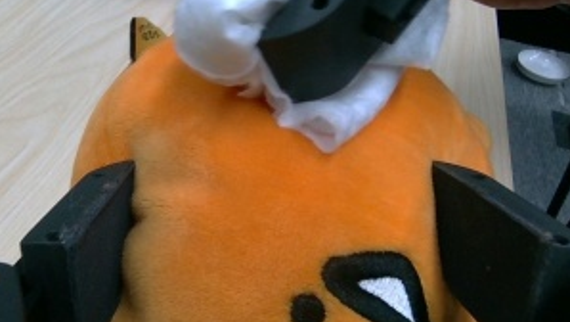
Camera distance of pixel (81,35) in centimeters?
25.3 cm.
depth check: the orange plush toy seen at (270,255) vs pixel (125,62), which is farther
Pixel (125,62).
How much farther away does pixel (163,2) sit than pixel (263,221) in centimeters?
22.0 cm.
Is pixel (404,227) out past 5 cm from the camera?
Yes.
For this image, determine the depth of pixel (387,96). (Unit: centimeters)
8.7 cm.
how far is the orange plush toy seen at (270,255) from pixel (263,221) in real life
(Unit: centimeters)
0.6 cm.
